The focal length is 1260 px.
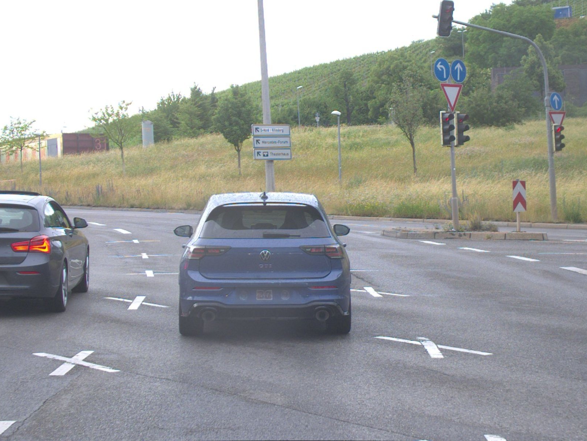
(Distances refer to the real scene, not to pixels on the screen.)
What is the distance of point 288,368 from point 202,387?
117 cm

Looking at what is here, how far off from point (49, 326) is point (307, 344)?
3396 millimetres

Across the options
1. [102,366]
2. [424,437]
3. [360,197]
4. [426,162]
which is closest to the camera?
[424,437]

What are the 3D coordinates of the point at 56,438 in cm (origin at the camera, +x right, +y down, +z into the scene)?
(-150, 137, 794)

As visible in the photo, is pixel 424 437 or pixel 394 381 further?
pixel 394 381

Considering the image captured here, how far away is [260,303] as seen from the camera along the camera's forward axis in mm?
11742

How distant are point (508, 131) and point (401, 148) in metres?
7.16

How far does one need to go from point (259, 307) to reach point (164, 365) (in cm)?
112

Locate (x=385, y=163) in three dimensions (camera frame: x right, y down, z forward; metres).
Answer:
(5.23, -3.20, 71.20)

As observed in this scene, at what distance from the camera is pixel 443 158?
70.2 metres

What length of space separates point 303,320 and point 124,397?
8.71 ft

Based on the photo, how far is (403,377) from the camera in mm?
10365

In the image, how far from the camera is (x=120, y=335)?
43.3ft

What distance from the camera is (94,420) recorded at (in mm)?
8567

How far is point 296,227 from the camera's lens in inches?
471

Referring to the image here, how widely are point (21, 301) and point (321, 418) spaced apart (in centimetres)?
634

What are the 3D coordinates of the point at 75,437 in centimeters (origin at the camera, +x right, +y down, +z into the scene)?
(-139, 137, 801)

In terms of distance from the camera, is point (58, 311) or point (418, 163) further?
point (418, 163)

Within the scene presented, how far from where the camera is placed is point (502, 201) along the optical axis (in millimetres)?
41276

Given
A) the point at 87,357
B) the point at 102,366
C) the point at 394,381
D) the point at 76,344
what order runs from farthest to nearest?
1. the point at 76,344
2. the point at 87,357
3. the point at 102,366
4. the point at 394,381

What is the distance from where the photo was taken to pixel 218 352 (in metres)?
11.8

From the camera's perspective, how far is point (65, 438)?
7983mm

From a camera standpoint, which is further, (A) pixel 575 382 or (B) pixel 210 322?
(B) pixel 210 322
